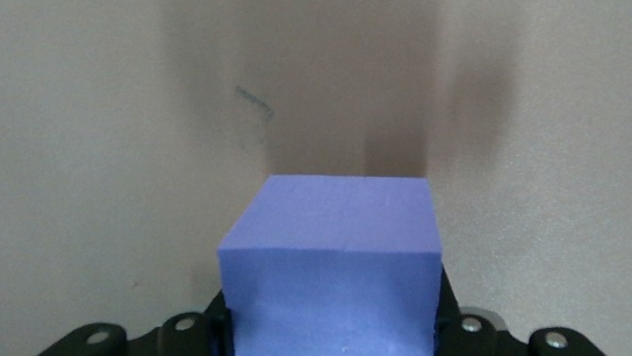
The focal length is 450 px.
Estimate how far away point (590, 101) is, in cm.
17.3
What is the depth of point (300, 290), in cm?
11.7
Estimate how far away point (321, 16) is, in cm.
18.3
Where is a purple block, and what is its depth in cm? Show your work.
Location: (331, 257)
Endpoints: (223, 289), (438, 289)
Span in pixels = 438 - 223 = 215 px
Physical span ~ 5.7 cm
Distance from the camera = focal length * physical span / span in pixels = 450 * 5.7 / 215 = 11.9 cm
